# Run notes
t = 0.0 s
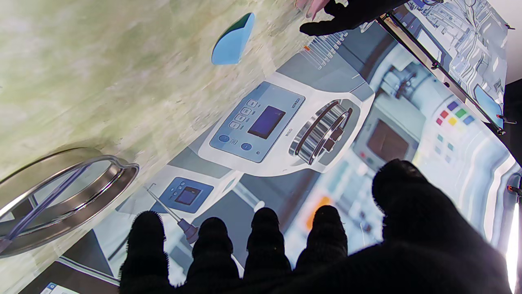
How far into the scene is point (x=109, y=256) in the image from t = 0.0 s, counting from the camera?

491 mm

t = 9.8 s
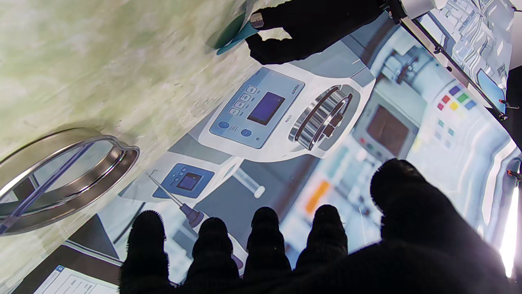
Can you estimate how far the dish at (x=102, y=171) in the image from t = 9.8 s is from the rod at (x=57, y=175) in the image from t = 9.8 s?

100 mm

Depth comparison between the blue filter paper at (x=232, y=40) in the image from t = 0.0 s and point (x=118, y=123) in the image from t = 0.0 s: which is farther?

the blue filter paper at (x=232, y=40) in the image from t = 0.0 s

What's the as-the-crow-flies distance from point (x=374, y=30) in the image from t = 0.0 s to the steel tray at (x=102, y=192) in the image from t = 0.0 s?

1256 mm

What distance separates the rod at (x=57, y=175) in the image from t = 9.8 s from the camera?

204 mm

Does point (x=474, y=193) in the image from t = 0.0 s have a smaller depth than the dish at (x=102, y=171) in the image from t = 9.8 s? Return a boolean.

false

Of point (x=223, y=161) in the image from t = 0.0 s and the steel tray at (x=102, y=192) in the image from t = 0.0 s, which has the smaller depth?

the steel tray at (x=102, y=192) in the image from t = 0.0 s

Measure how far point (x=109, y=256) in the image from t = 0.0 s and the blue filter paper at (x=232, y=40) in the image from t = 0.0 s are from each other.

526 mm

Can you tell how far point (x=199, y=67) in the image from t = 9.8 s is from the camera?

315 mm

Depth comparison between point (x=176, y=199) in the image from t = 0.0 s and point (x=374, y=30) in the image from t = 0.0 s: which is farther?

point (x=374, y=30) in the image from t = 0.0 s

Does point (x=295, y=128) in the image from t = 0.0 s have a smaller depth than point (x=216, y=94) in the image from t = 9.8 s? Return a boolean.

false

